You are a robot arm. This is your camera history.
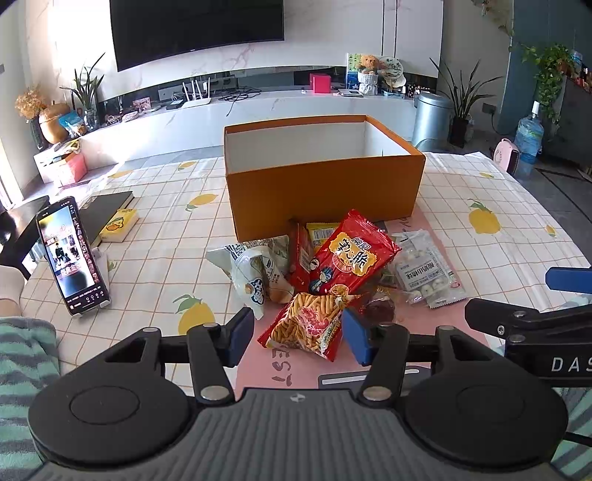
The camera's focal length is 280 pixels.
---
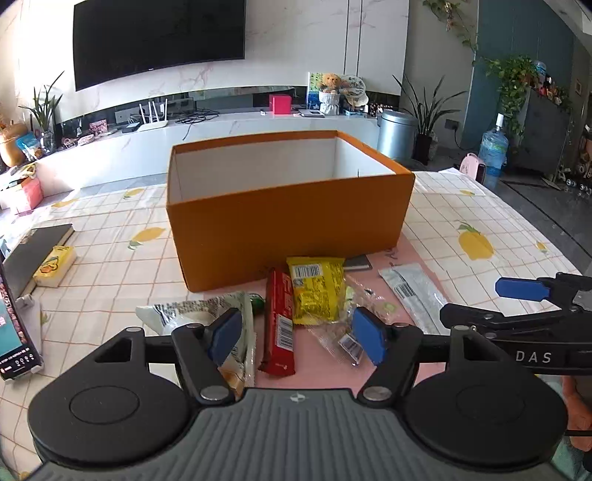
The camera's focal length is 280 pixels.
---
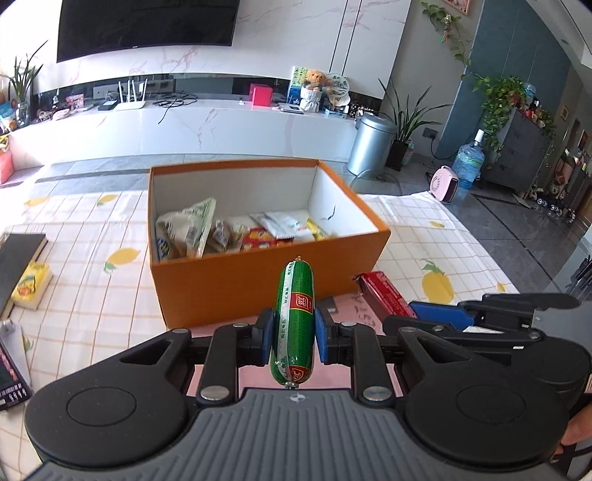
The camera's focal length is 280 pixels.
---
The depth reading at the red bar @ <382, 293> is 19.7 centimetres.
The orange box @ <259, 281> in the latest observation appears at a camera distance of 29.9 centimetres.
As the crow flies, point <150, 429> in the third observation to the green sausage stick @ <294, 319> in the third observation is 9.5 centimetres.
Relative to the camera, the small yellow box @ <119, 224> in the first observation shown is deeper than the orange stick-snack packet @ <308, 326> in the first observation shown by 17.0 centimetres.
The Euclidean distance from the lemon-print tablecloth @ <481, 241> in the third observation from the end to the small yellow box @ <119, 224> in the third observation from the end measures 62.2 centimetres.
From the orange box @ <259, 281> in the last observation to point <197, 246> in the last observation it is 11.4 centimetres.
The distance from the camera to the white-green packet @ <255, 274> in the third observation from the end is 28.1 centimetres.
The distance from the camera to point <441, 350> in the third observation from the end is 7.8 centimetres.
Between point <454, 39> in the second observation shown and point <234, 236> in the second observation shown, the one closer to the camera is point <234, 236> in the second observation shown.
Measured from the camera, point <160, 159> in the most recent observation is 143.7 centimetres away.
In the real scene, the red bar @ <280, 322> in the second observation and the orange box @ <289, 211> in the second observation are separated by 11.0 centimetres, point to point.
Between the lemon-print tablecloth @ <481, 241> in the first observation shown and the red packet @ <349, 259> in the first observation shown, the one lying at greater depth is the lemon-print tablecloth.
